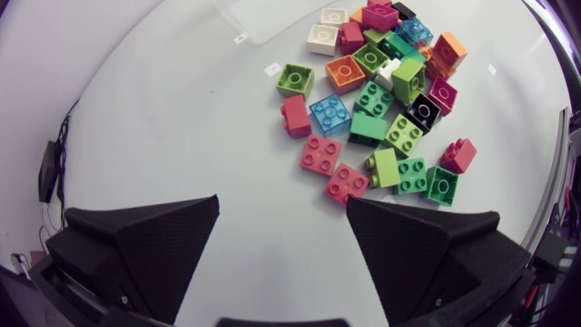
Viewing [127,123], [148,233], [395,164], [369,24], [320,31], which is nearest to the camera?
[148,233]

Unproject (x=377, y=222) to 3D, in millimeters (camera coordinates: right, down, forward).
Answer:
(40, 32, 77)

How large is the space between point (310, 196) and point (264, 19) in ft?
0.838

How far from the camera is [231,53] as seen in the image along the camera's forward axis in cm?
26.2

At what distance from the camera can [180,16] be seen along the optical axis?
32.9 cm

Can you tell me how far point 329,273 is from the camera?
0.173 m

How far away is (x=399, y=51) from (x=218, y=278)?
12.75 inches

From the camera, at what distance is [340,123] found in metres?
0.186

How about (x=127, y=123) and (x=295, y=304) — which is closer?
(x=295, y=304)

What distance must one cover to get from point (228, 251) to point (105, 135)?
13.45 inches

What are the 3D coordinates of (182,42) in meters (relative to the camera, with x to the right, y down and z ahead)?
(-0.175, -0.187, 0.299)

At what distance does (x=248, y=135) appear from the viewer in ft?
0.740

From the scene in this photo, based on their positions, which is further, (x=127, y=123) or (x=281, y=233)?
(x=127, y=123)

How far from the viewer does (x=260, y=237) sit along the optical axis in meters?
0.197

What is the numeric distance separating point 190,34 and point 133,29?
0.289 m

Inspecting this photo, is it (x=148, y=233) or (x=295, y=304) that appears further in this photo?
(x=295, y=304)

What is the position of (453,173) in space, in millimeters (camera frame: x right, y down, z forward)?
(163, 24, 144)

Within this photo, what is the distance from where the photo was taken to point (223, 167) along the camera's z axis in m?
0.224

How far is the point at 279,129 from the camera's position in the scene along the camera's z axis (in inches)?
8.64

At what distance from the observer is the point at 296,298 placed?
0.173 meters

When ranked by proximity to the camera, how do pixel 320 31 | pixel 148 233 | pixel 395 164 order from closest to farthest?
pixel 148 233, pixel 395 164, pixel 320 31

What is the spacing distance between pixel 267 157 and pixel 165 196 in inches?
5.83

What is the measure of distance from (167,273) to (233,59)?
0.264 metres
